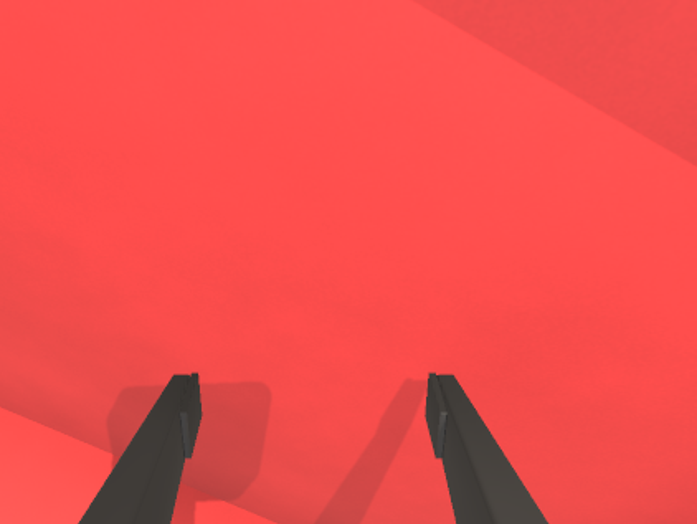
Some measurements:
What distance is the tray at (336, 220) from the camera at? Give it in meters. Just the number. 0.119
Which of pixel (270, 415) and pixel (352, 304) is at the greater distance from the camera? pixel (270, 415)
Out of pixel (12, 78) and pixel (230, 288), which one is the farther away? pixel (230, 288)
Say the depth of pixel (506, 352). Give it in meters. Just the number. 0.138
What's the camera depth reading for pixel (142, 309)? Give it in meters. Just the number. 0.157
